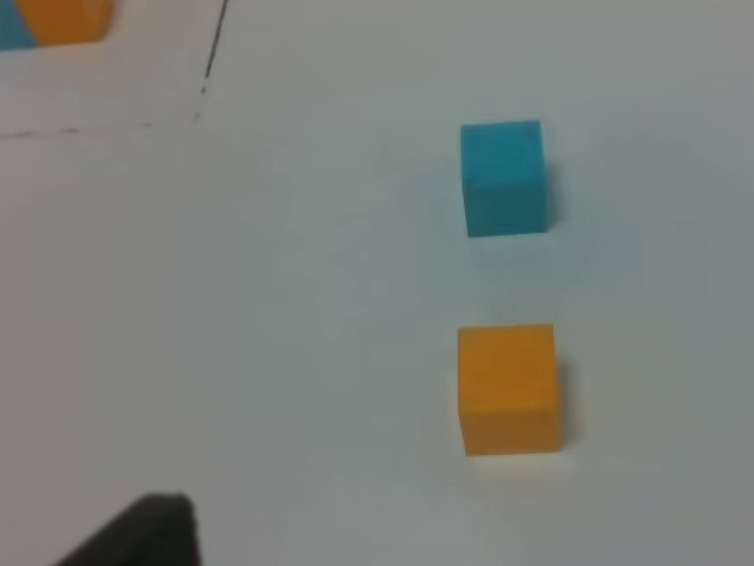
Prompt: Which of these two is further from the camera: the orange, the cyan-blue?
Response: The cyan-blue.

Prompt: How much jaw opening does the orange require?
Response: 0.041m.

